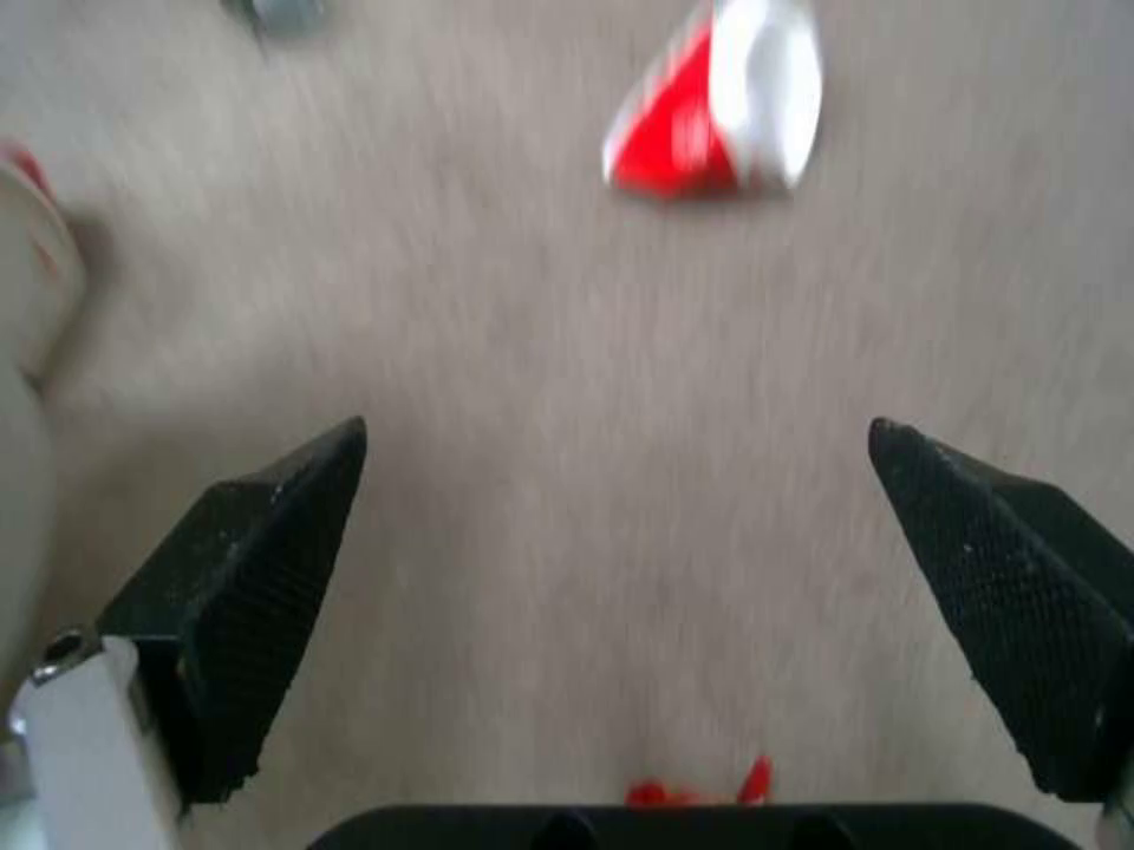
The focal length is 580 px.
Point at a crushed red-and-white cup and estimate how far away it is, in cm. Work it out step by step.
Position in the image: (721, 108)
Opposite edges: (626, 99), (821, 99)
Apparent size = 821 − 626 = 195 px
Actual size ≈ 10.0 cm
Distance from the camera = focal length × actual size ÷ apparent size = 580 × 10.0 ÷ 195 = 29.7 cm
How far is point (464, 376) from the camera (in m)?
0.252
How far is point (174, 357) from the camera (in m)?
0.270
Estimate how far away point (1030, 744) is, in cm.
8.0
